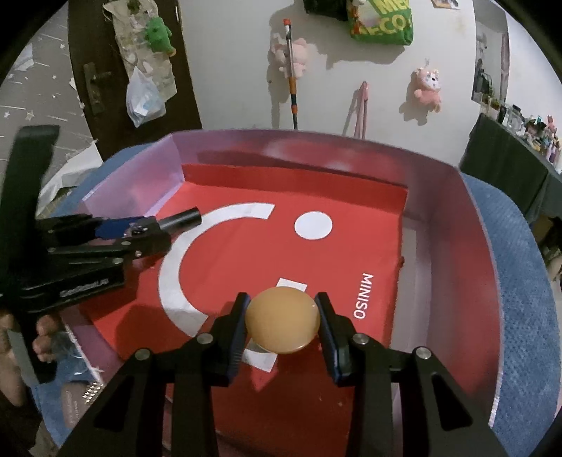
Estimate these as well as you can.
The spot at (x=124, y=206) or the spot at (x=398, y=200): which one is farther away from the camera? spot at (x=124, y=206)
What's the range from the camera to the spot at (x=112, y=293)? In cm, please. Digits only. 15.2
What is the true 3D distance from the spot at (x=136, y=244) to the spot at (x=112, y=293)? In cm, please. Digits only. 6.5
Am I right that the spot at (x=187, y=367) is closer to the camera than the spot at (x=433, y=352), or not? Return a boolean. true
How much farther from the camera is the spot at (x=422, y=203) than the spot at (x=136, y=244)? In cm, please. Digits only. 2.1
dist the spot at (x=187, y=367) to the spot at (x=433, y=352)? In cm, please. Digits only. 13.7
